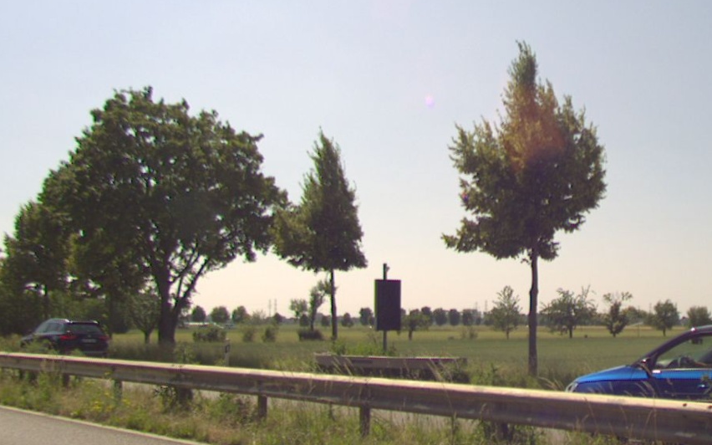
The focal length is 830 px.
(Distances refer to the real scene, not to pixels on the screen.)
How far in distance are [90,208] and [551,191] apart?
2043 cm

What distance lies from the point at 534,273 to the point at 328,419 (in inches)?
692

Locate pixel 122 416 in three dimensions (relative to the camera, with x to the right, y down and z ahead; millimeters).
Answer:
(-3152, 2604, 12003)

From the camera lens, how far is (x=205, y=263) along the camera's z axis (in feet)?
140

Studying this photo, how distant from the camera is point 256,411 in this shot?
442 inches

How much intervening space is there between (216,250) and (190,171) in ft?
19.3

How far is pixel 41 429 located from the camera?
11402mm

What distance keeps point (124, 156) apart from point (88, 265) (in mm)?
7410

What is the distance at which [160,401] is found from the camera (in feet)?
42.5

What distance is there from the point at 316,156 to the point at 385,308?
1198 cm

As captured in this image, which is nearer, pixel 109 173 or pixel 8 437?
pixel 8 437

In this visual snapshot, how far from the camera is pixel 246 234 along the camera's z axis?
41705 millimetres

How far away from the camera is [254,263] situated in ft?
143

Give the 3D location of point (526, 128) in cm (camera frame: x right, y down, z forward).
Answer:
(512, -275, 2484)

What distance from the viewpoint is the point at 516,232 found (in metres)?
25.2

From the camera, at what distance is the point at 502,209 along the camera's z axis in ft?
83.5

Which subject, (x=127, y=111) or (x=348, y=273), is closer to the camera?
(x=348, y=273)

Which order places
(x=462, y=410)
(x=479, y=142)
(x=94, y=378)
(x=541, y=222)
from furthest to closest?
(x=479, y=142), (x=541, y=222), (x=94, y=378), (x=462, y=410)

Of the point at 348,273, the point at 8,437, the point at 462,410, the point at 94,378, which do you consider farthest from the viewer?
the point at 348,273

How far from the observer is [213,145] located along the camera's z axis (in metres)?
39.6

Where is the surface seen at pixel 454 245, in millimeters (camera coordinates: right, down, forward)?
(3195, 718, 26714)

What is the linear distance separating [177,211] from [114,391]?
23483 millimetres

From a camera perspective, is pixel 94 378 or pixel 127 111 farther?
pixel 127 111
